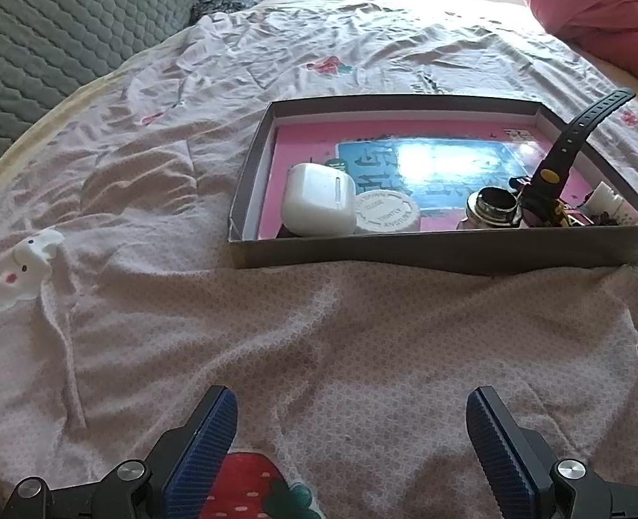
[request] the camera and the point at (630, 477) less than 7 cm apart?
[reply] no
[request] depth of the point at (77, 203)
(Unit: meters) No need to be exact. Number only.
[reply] 0.32
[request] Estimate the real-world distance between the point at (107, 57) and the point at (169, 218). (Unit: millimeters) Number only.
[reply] 754
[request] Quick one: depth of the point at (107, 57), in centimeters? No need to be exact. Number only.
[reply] 74
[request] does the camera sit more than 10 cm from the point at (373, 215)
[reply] yes
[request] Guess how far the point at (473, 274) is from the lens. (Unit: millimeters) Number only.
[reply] 226
